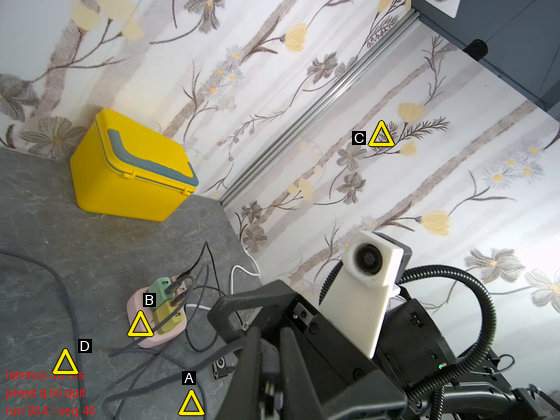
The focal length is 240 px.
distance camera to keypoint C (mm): 829
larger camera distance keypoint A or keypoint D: keypoint A
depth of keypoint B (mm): 403
